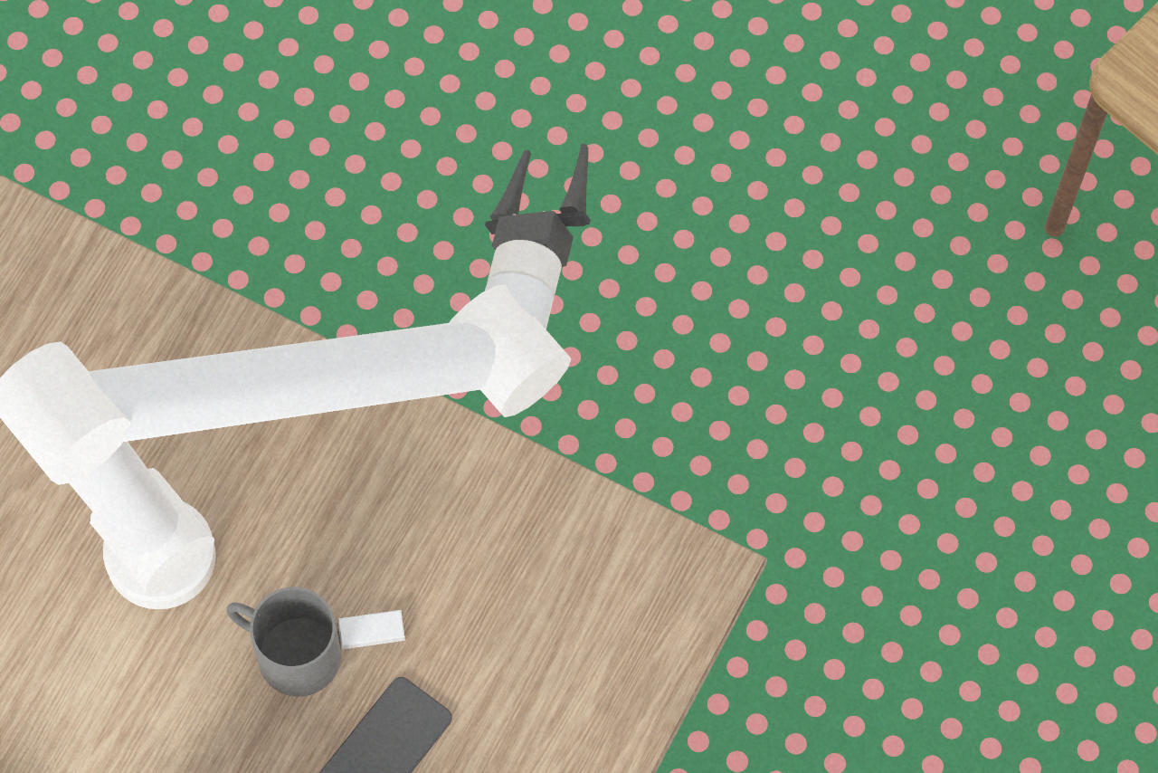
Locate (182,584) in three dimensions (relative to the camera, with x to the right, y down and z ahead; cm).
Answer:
(-41.9, 20.9, 354.6)

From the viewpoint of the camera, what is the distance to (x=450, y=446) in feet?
11.948

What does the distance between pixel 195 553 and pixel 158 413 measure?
0.424 meters

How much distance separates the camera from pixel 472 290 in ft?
15.306

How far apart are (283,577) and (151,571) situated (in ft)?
0.588

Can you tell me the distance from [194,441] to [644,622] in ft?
1.730

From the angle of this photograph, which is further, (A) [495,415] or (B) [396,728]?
(A) [495,415]

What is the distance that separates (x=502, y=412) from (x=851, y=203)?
1520 millimetres

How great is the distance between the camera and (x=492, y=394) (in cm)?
328.9

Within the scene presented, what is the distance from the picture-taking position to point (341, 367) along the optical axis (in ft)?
10.481

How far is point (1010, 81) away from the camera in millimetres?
4791

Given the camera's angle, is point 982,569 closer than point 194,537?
No

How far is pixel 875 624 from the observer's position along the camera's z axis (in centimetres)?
450.0

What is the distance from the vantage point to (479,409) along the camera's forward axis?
4602 millimetres

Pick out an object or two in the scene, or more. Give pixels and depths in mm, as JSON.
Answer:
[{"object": "block", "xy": [371, 629], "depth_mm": 3551}]

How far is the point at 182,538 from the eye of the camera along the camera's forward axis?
3462mm

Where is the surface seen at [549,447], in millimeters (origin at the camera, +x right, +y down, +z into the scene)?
(-40, 83, 4584)

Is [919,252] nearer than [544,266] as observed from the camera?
No
